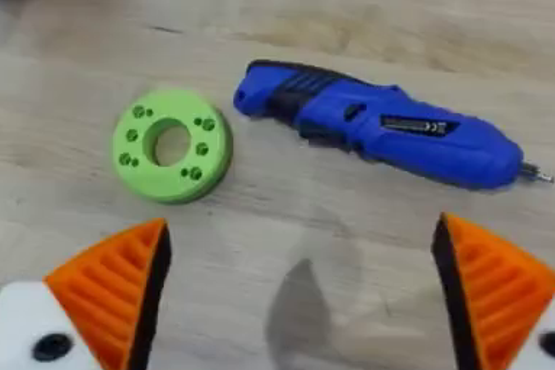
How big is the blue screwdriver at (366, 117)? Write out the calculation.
True size ~ 21.9 cm
Edge pixels: (242, 80), (539, 170)
Size in pixels = sqrt((539 - 242)**2 + (170 - 80)**2) = 310 px
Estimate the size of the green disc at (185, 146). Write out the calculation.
True size ~ 9.2 cm
Edge pixels: (112, 146), (231, 146)
Size in pixels = 231 - 112 = 119 px
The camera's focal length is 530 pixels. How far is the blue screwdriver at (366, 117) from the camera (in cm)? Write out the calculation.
Depth = focal length * true size / size in pixels = 530 * 21.9 / 310 = 37.4 cm
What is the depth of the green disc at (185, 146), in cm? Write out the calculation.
Depth = focal length * true size / size in pixels = 530 * 9.2 / 119 = 41.0 cm
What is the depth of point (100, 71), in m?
0.443
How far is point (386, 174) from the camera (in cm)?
39.4
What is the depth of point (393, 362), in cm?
36.9
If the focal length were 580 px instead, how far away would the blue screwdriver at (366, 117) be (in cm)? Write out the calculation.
Depth = focal length * true size / size in pixels = 580 * 21.9 / 310 = 41.0 cm
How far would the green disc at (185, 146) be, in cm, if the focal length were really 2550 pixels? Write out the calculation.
Depth = focal length * true size / size in pixels = 2550 * 9.2 / 119 = 197.1 cm
